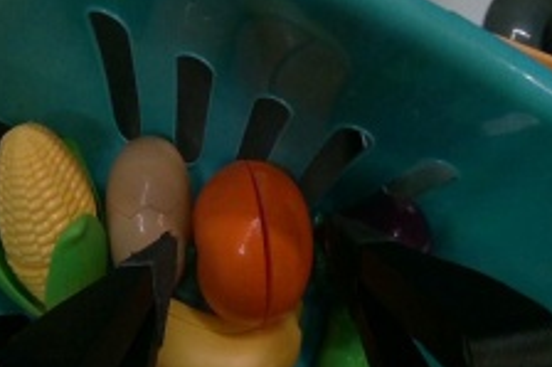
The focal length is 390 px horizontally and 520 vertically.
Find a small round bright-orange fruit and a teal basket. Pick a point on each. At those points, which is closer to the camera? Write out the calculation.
Small round bright-orange fruit: pixel (252, 222), depth ~ 15.8 cm
Teal basket: pixel (104, 6), depth ~ 12.6 cm
Compare the depths: 12.6 < 15.8
Closer to the camera: teal basket
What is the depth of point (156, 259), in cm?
12.2
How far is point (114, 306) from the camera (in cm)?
9.3
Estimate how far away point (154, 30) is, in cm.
13.1
